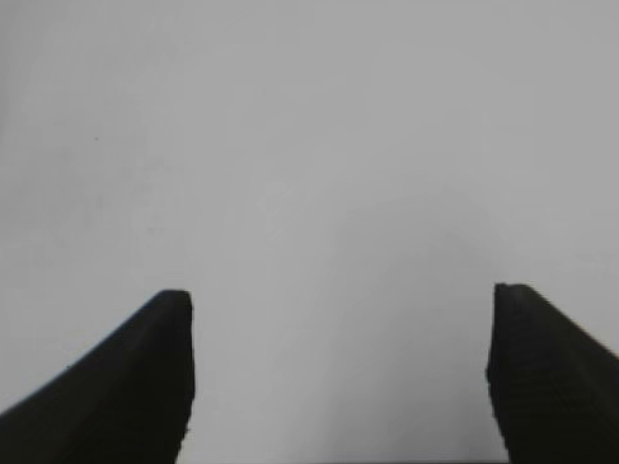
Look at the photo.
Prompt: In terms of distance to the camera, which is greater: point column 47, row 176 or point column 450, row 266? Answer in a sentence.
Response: Comparing how far point column 47, row 176 and point column 450, row 266 are from the camera, the farther is point column 47, row 176.

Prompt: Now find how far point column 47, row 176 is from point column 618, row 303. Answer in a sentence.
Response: In the real scene, point column 618, row 303 and point column 47, row 176 are separated by 38.3 centimetres, point to point.

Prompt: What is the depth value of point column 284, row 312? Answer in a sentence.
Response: The camera's distance to point column 284, row 312 comes out to 37.8 centimetres.

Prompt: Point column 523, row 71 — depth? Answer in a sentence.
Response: The z-distance from the camera to point column 523, row 71 is 47.1 centimetres.

